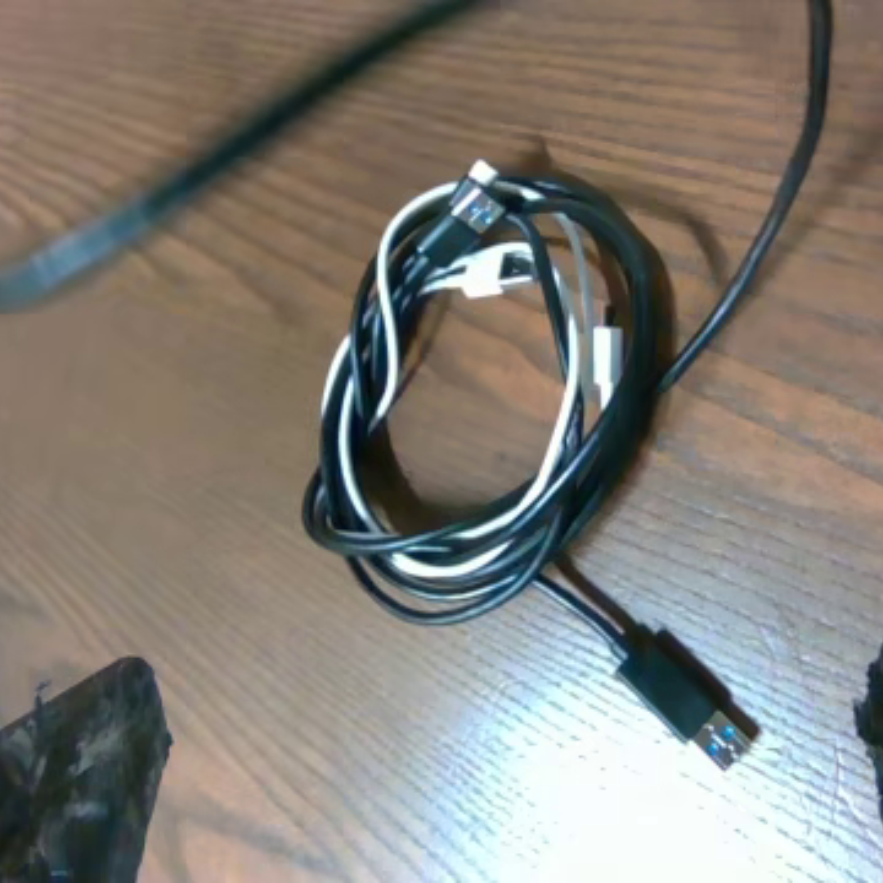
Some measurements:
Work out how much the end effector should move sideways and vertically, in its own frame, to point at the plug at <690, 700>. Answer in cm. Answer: right by 5.5 and down by 8.9
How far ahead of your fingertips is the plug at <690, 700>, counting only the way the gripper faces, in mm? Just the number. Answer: 102
